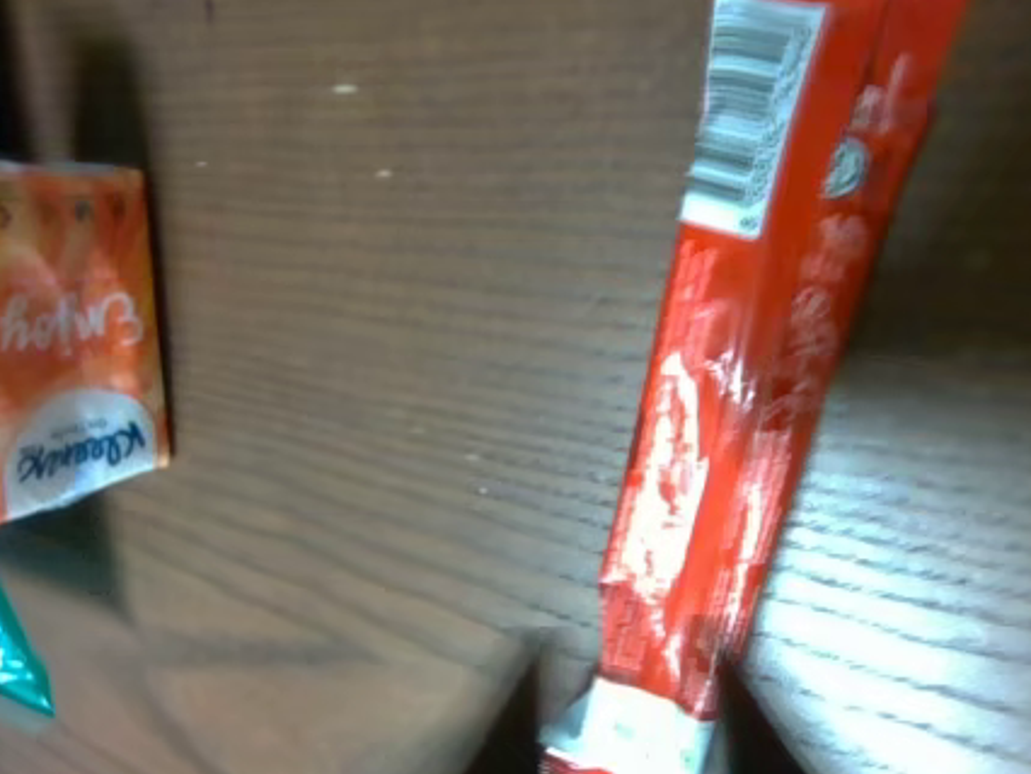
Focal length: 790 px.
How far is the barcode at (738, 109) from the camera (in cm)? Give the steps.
Physical size ≈ 1.2 cm
Edges: (705, 101), (789, 122)
Apparent size = √((789 − 705)² + (122 − 101)²) = 87 px
Distance = focal length × physical size ÷ apparent size = 790 × 1.2 ÷ 87 = 10.9 cm
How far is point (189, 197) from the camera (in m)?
0.175
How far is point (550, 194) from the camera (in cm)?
13.8
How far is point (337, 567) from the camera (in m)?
0.185
